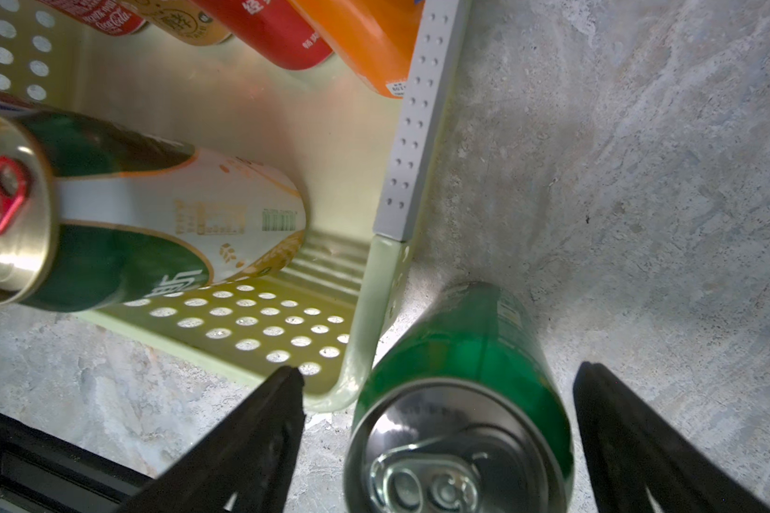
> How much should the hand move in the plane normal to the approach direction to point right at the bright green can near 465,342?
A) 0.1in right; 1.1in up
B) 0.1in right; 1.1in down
A)
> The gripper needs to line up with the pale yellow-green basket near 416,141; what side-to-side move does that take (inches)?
0.4in left
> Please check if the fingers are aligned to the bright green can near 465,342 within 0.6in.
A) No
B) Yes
A)
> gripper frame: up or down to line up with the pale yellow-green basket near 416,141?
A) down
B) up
B)
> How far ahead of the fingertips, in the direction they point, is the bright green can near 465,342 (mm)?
5mm
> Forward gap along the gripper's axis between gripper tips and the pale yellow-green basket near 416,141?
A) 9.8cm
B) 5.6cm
B)
